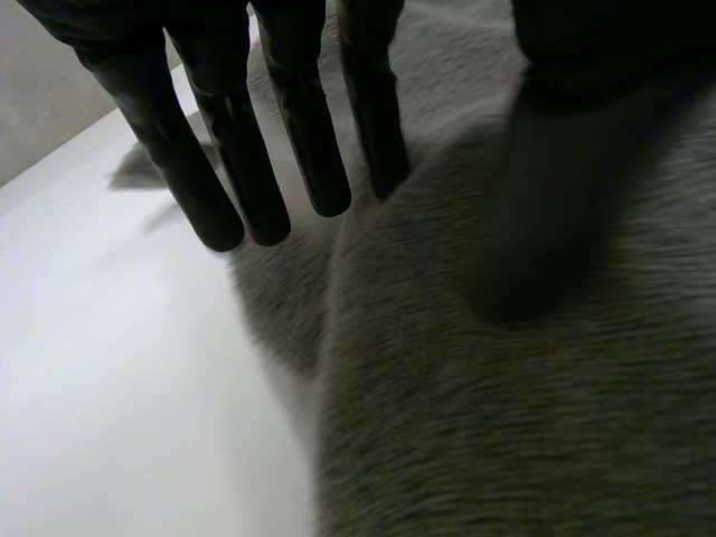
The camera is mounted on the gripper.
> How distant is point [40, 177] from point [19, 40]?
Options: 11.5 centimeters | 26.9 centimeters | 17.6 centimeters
17.6 centimeters
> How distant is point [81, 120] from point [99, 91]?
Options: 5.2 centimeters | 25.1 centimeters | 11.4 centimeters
5.2 centimeters
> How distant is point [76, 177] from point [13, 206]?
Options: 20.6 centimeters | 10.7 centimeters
10.7 centimeters
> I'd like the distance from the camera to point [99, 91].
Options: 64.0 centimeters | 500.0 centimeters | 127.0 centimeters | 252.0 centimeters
64.0 centimeters
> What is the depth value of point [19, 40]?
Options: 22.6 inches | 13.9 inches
22.6 inches
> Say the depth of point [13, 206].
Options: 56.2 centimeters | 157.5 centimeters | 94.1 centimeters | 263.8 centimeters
56.2 centimeters
